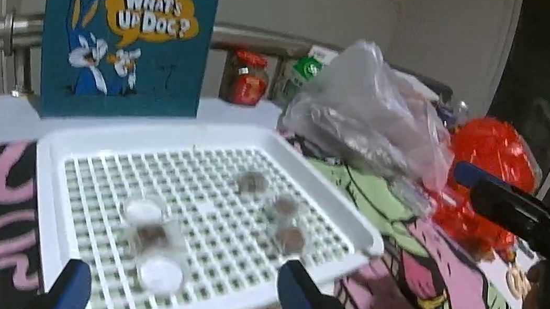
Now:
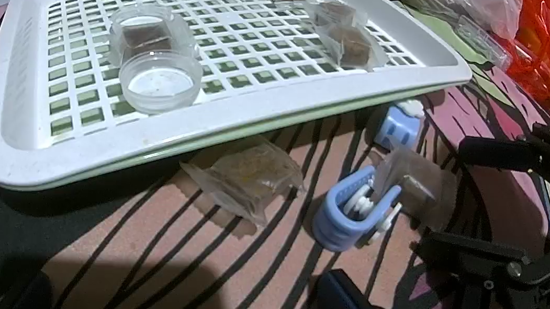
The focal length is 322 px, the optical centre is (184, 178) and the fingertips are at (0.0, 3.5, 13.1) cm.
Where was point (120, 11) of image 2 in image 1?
[127, 194]
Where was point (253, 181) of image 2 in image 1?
out of view
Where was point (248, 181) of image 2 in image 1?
out of view
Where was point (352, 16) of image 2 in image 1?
[295, 213]
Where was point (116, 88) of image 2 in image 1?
[131, 271]
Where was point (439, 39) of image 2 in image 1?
[363, 219]
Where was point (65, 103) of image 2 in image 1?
[95, 275]
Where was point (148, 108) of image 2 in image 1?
[154, 292]
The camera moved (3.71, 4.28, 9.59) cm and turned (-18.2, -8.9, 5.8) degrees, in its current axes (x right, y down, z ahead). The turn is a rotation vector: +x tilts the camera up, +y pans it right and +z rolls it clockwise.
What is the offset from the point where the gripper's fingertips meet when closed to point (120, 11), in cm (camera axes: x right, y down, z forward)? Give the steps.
In image 1: (127, 194)
Lens distortion: too large to triangulate
Depth ~ 19.9 cm
Right of the camera ~ -4.5 cm
Down from the camera ~ -11.6 cm
From the fingertips = (right, down, depth) - fingertips = (-4.5, -11.6, 19.9) - (0.0, 3.5, 13.1) = (-4.5, -15.1, 6.8) cm
Between the fingers? no
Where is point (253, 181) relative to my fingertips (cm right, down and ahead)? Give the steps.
In image 1: out of view, so can't triangulate
Depth ~ 12.4 cm
Right of the camera = (x - centre x) * depth / focal length = (253 - 184) * 12.4 / 322 = 2.7 cm
Down from the camera = (y - centre y) * depth / focal length = (181 - 178) * 12.4 / 322 = 0.1 cm
From the fingertips = (right, down, depth) - fingertips = (2.7, 0.1, 12.4) - (0.0, 3.5, 13.1) = (2.7, -3.4, -0.7) cm
Between the fingers? no
